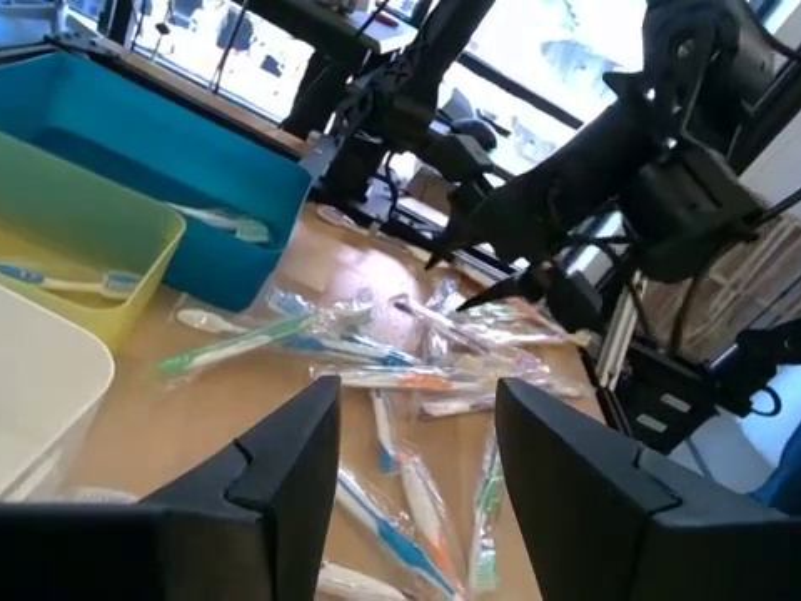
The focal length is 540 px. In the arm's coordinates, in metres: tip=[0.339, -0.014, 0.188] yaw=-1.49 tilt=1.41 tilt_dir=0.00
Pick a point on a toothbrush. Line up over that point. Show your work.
Toothbrush: pixel (352, 498)
Spot straight below the gripper: below the picture
Offset right in the picture ~ 0.072 m
Offset up in the picture ~ 0.138 m
Picture right, in the arm's axes = (cos(yaw), sin(yaw)) = (cos(-1.49), sin(-1.49)) = (0.081, -0.997)
Picture up, in the arm's axes = (-sin(yaw), cos(yaw)) = (0.997, 0.081)
Move = offset right * picture right + offset up * picture up = 0.072 * (0.081, -0.997) + 0.138 * (0.997, 0.081) = (0.143, -0.061) m
New position = tip + move = (0.339, -0.014) + (0.143, -0.061) = (0.482, -0.075) m
Distance to move = sqrt(0.143**2 + (-0.061)**2) = 0.155 m
Already lined up (within 0.02 m)? 0.155 >= 0.02, so no
